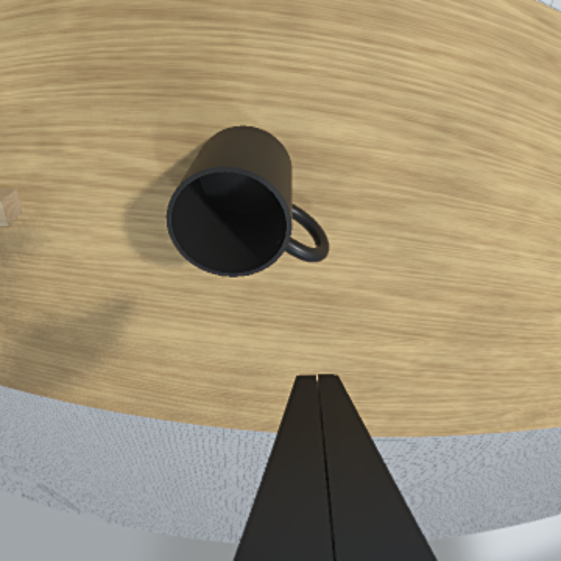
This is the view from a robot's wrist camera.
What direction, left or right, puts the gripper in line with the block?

Left, I think.

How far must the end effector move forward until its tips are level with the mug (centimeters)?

That'd be 18.4 cm.

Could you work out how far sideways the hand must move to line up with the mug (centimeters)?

Close to 4.7 cm to the left.

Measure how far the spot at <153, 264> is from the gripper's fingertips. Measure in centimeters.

Roughly 24.4 cm.

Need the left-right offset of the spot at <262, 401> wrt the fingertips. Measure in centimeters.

4.5 cm to the left, roughly.

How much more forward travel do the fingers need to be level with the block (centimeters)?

Roughly 16.5 cm ahead of the tips.

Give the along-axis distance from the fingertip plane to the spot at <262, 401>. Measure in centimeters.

About 19.8 cm, forward only.

